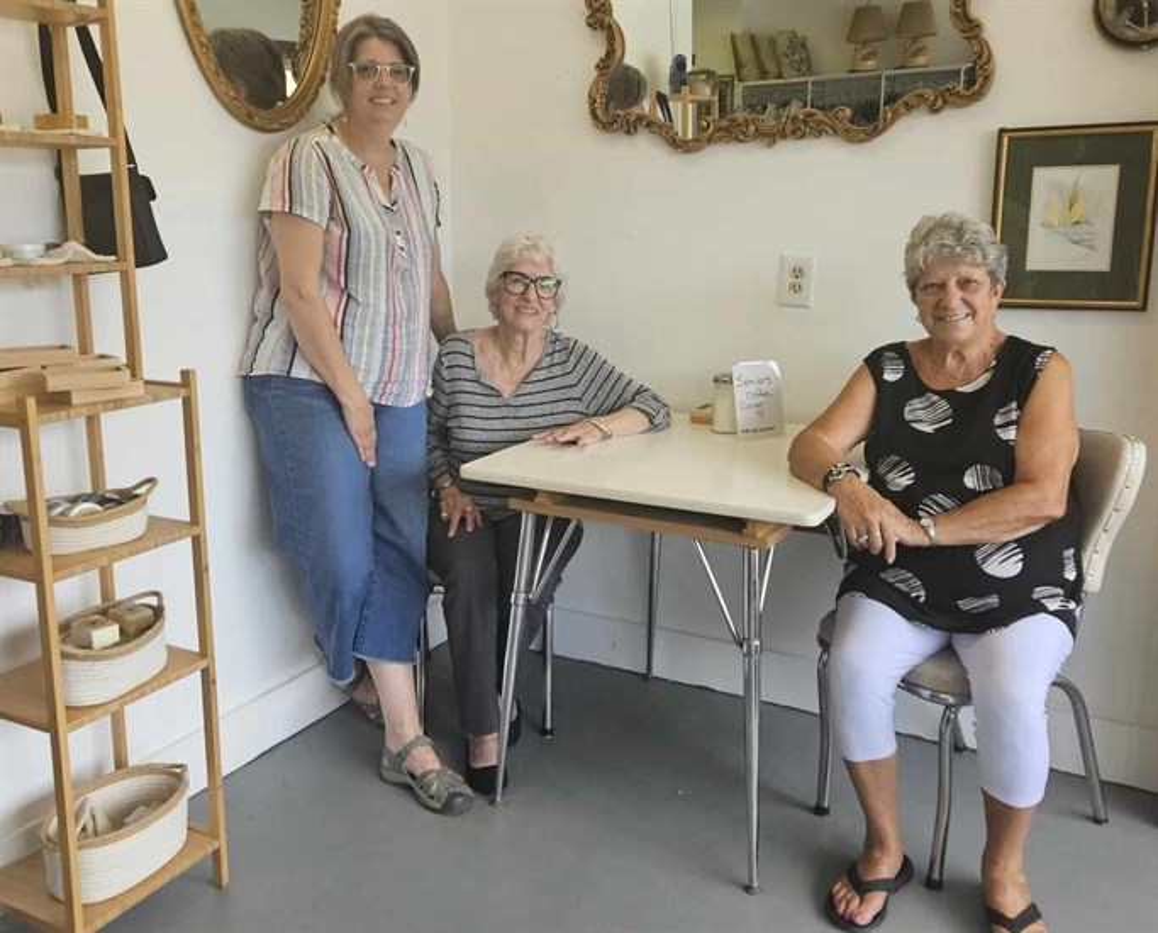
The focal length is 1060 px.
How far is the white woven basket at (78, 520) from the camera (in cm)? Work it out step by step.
Edges: (0, 515), (156, 488)
True size ≈ 24.2 cm
Size in the image = √((156 - 0)² + (515 - 488)²) = 158 px
Depth = focal length × true size / size in the image = 1060 × 24.2 / 158 = 162.4 cm
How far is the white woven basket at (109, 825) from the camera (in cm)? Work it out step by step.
Edges: (41, 833), (188, 833)
True size ≈ 24.1 cm
Size in the image = 188 - 41 = 147 px
Depth = focal length × true size / size in the image = 1060 × 24.1 / 147 = 173.8 cm
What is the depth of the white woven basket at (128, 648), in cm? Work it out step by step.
Edges: (160, 592), (67, 705)
True size ≈ 22.9 cm
Size in the image = √((160 - 67)² + (705 - 592)²) = 146 px
Depth = focal length × true size / size in the image = 1060 × 22.9 / 146 = 166.3 cm
